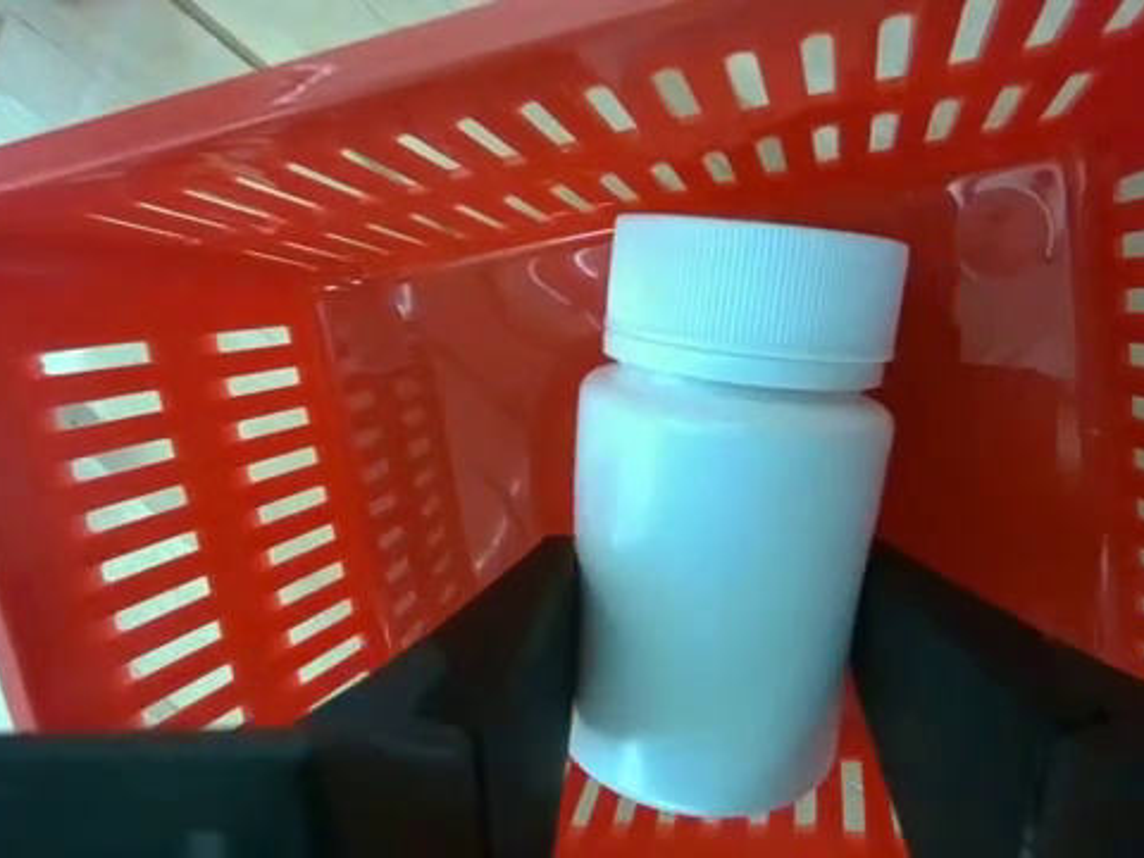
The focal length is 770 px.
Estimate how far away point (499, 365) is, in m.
0.129
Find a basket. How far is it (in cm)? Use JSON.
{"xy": [208, 334], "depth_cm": 12.1}
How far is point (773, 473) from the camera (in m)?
0.080
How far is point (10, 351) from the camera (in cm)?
9.7
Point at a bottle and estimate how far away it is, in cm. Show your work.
Position in the image: (735, 515)
Edges: (576, 506), (872, 533)
Size in the image = √((872 - 576)² + (533 - 506)²) = 297 px
True size ≈ 3.4 cm
Distance = focal length · true size / size in the image = 770 · 3.4 / 297 = 8.8 cm
